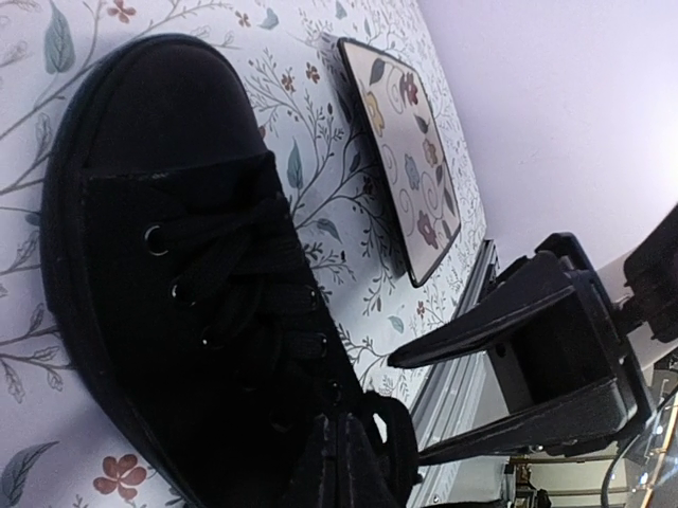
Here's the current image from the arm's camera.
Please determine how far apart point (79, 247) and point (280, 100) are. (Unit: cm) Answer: 15.6 cm
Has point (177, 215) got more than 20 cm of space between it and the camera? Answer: no
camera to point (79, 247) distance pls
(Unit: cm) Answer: 7.5 cm
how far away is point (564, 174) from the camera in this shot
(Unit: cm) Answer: 64.1 cm
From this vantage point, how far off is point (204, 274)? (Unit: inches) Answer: 3.7 in
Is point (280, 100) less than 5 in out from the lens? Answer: no
